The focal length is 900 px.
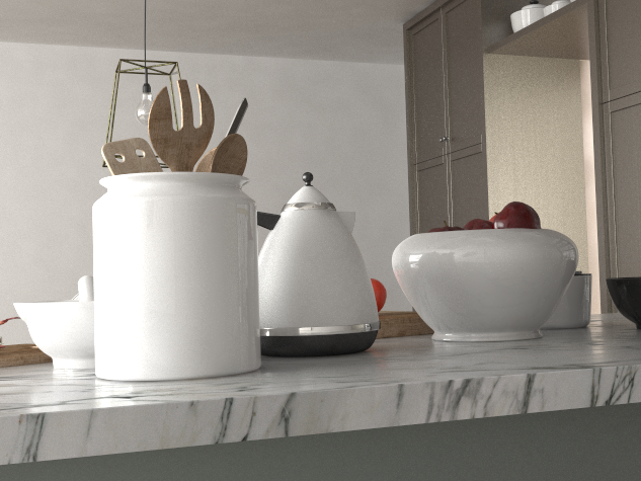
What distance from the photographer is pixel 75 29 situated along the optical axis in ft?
18.4

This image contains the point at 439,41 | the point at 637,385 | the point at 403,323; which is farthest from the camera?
the point at 439,41

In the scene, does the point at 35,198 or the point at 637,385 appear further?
the point at 35,198

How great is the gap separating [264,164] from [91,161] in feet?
3.77

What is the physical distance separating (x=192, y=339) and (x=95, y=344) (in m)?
0.12

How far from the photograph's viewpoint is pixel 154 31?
18.6 feet

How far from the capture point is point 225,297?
0.93 m

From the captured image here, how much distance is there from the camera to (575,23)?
401cm

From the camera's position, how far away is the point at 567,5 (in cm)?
383

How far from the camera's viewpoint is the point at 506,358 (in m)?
0.99

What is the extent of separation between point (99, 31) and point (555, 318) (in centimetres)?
477

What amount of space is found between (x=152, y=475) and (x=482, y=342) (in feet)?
1.81

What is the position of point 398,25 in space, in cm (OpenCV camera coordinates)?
(49, -135, 559)

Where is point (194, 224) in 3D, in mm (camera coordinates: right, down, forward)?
(-125, -16, 912)

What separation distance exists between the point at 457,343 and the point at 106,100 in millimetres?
5158

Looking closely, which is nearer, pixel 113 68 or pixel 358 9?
pixel 358 9

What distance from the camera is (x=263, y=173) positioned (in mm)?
6303

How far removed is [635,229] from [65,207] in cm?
381

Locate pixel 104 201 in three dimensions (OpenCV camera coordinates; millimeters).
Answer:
(-220, -40, 937)

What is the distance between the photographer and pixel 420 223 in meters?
5.41

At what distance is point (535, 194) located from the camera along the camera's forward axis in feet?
15.0

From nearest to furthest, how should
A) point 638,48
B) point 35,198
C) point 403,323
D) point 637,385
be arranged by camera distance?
1. point 637,385
2. point 403,323
3. point 638,48
4. point 35,198

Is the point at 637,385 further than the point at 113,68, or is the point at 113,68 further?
the point at 113,68
